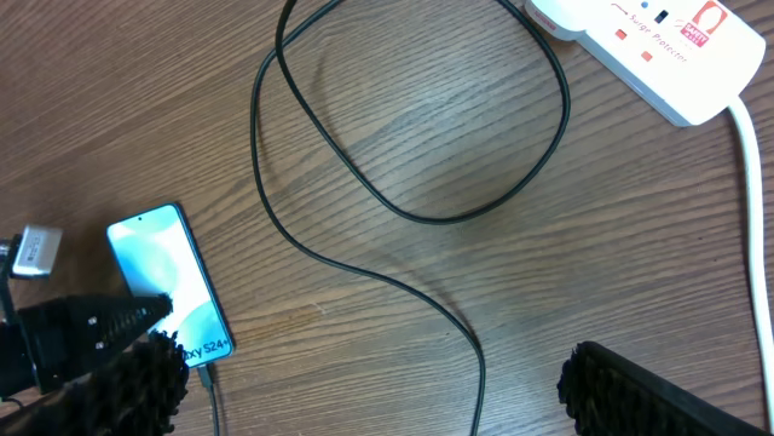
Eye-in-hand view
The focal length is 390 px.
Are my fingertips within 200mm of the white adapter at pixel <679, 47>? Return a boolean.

False

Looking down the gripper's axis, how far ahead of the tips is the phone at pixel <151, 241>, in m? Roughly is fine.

It's 0.26m.

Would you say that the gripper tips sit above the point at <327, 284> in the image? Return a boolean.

False.

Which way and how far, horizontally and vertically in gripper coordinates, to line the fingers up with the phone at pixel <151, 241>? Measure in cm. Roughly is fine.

To line the gripper up with the phone at pixel <151, 241> in its own frame, it should move 23cm to the left and 11cm down.

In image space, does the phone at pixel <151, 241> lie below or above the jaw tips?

The phone at pixel <151, 241> appears above the jaw tips in the image.

